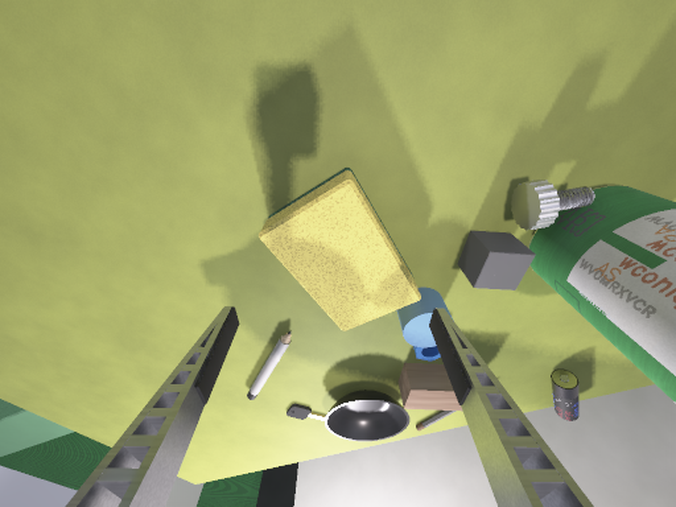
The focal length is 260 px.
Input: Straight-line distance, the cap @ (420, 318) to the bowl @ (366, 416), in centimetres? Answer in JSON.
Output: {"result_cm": 19}
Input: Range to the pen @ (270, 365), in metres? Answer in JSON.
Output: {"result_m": 0.25}
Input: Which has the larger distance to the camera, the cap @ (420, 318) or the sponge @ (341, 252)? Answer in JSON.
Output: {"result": "cap"}
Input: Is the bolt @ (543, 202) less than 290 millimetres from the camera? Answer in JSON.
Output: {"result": true}
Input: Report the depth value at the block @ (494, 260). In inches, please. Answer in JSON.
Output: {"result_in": 6}
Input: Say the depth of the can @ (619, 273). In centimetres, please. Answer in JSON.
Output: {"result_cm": 12}
